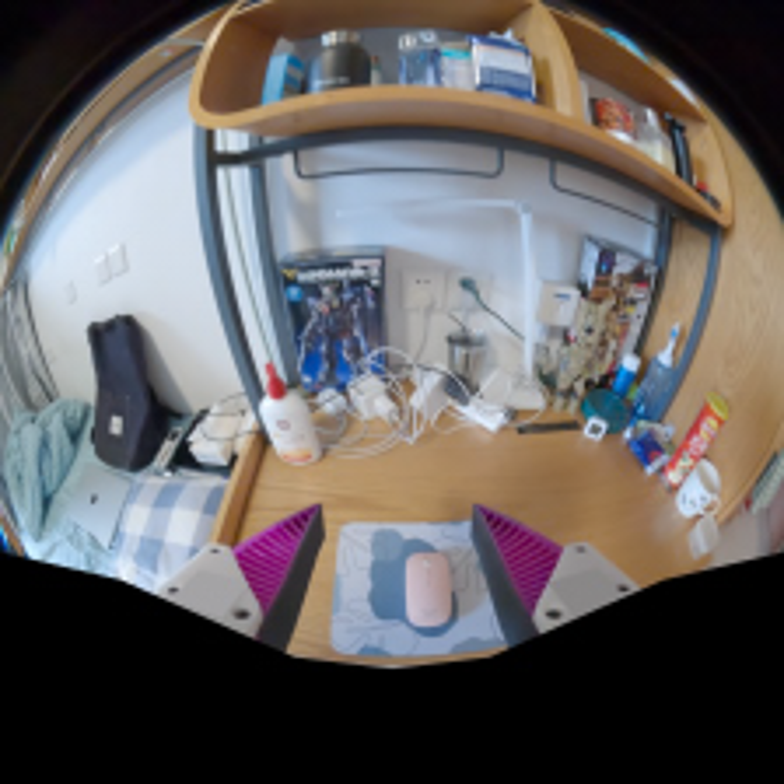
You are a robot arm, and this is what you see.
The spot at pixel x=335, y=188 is 44 centimetres above the work surface.
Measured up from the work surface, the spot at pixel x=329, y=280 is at 27 centimetres.
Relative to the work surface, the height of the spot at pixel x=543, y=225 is 37 centimetres.
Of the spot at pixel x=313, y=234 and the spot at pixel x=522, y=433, the spot at pixel x=313, y=234 is higher.
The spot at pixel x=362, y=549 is 0 centimetres above the work surface.
